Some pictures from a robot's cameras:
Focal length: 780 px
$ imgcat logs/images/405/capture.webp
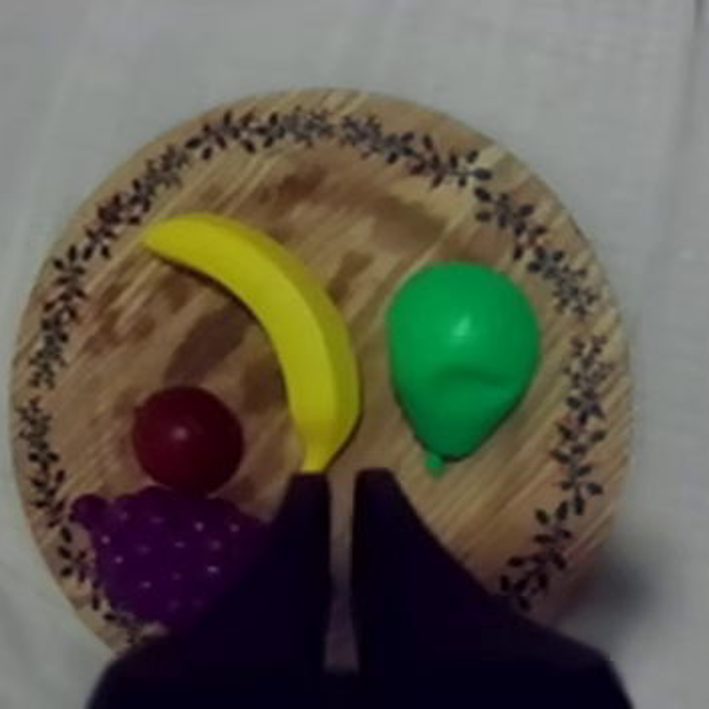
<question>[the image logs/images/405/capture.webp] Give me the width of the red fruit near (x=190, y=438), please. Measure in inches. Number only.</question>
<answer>2.2</answer>
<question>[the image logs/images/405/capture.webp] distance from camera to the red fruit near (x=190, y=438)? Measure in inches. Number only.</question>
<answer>14.1</answer>
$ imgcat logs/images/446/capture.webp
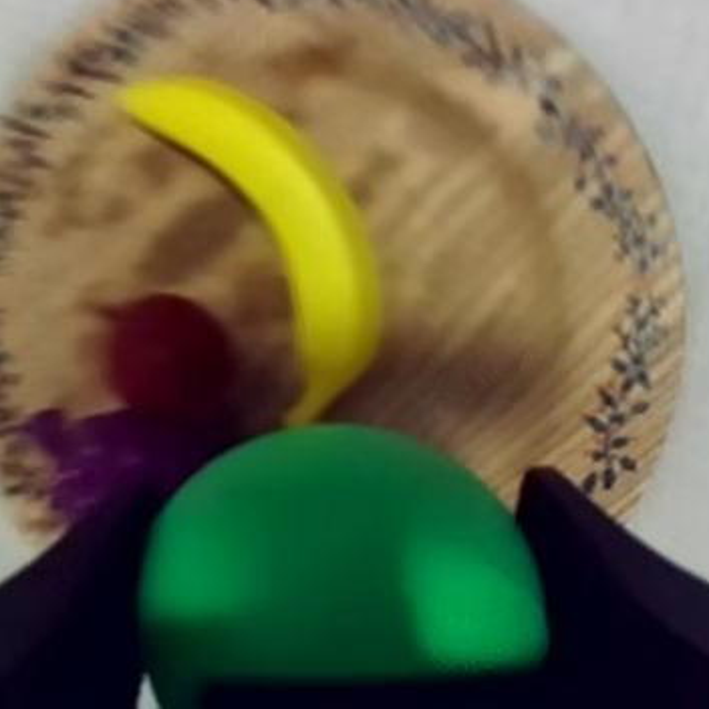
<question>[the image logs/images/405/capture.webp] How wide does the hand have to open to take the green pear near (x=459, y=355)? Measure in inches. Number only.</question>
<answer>2.7</answer>
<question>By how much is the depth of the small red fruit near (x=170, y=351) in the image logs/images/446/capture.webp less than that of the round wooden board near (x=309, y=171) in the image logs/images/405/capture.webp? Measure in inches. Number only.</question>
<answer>4.0</answer>
